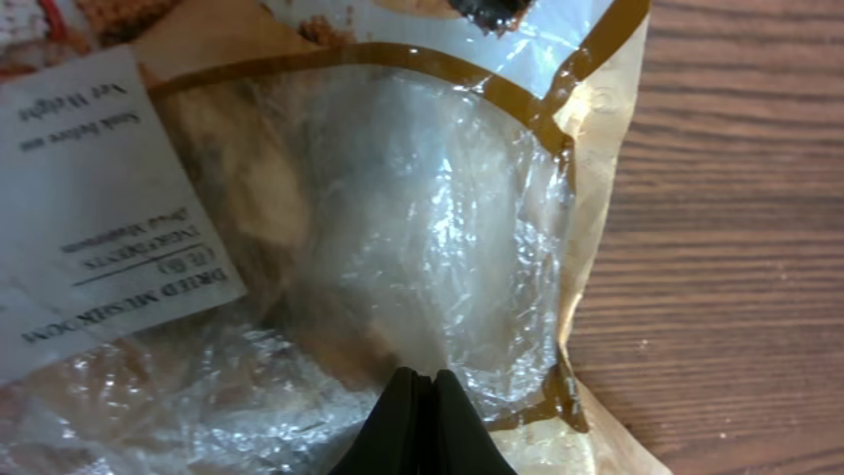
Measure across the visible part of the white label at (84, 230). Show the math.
True span ≈ 5.4 cm
Opposite edges: (29, 77), (122, 335)
Apparent span = sqrt((122 - 29)^2 + (335 - 77)^2) = 274 px
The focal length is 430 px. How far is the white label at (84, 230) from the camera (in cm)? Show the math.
Distance from the camera = focal length * true span / apparent span = 430 * 5.4 / 274 = 8.5 cm
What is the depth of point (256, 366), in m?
0.102
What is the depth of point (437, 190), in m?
0.092
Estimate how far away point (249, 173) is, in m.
0.088
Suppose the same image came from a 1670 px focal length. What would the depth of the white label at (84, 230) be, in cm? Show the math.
Distance from the camera = focal length * true span / apparent span = 1670 * 5.4 / 274 = 32.9 cm
